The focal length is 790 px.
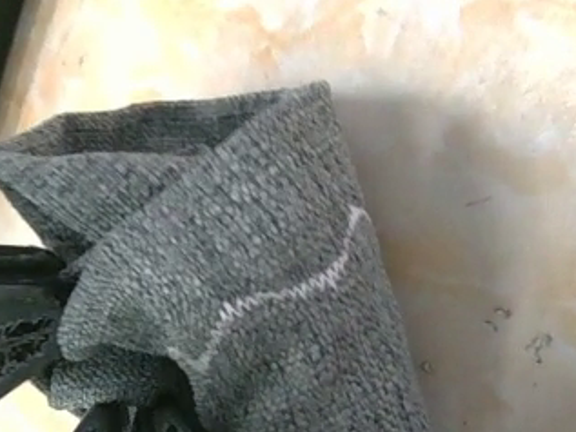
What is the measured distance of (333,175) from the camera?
109 millimetres

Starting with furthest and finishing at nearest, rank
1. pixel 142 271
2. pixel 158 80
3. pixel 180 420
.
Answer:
pixel 158 80, pixel 180 420, pixel 142 271

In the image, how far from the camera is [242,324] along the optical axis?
0.333 feet

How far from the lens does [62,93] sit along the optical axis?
216mm

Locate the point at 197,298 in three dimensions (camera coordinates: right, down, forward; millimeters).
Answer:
(-12, 11, 101)

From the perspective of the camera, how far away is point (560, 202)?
109mm

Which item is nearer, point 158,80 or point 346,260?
point 346,260

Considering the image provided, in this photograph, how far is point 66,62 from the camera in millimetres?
213

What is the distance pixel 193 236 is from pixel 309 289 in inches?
0.66

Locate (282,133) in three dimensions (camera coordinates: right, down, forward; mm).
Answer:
(-1, -11, 107)

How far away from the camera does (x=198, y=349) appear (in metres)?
0.10

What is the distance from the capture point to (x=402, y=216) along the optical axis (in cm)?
12.9

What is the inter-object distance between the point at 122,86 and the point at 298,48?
6.2 centimetres

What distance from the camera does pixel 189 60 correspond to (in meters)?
0.17

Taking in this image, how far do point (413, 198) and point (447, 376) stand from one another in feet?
0.09

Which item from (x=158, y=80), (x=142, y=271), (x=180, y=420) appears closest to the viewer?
(x=142, y=271)

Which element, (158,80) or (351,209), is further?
(158,80)

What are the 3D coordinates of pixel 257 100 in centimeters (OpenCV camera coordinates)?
(-0.5, -1.7, 12.0)

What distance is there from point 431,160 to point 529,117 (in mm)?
16

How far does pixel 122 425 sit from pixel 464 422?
0.174ft

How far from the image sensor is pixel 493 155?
0.12m
